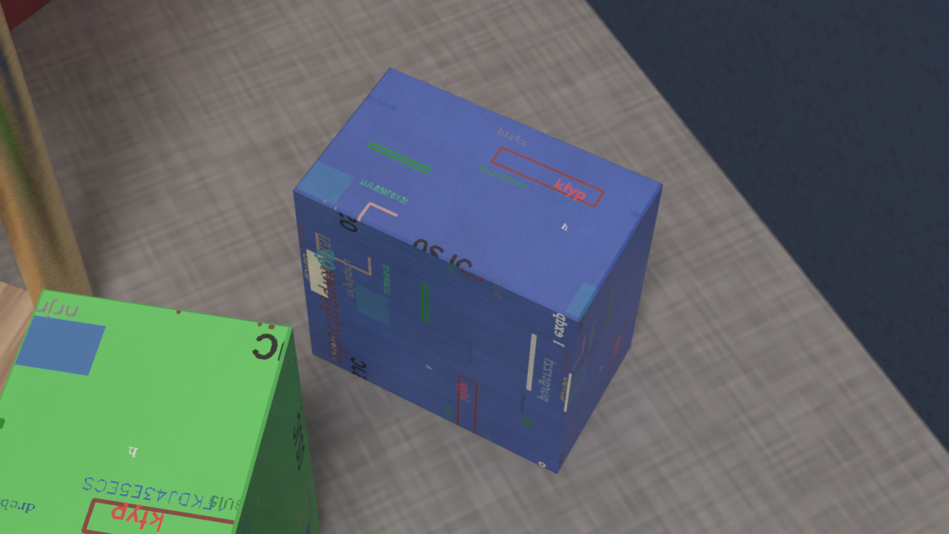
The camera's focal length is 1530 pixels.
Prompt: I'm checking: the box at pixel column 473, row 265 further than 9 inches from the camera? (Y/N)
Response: Y

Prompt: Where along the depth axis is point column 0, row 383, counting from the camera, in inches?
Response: 19.5

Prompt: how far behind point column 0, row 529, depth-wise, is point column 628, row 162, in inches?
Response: 8.7

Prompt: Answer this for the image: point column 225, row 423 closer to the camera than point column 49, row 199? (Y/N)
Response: Y

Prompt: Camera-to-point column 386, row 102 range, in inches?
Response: 18.0

